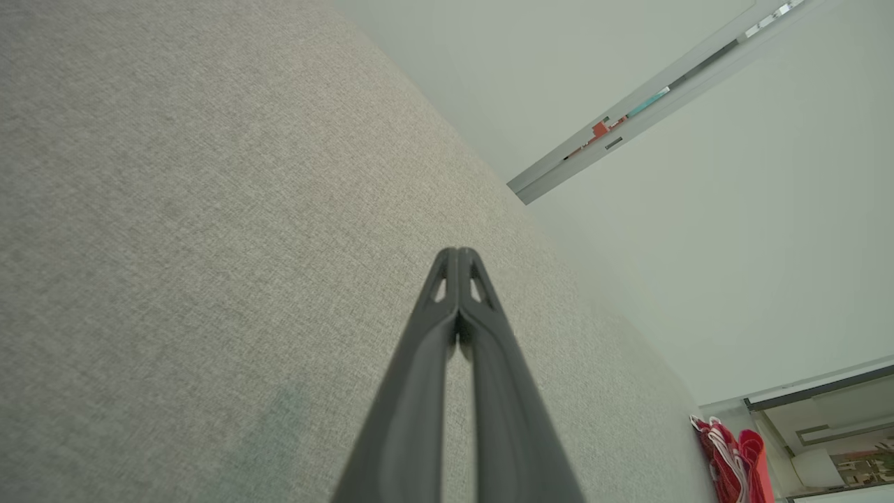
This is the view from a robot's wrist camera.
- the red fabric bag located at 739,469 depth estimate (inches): 17
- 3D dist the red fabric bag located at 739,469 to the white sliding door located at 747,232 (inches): 21
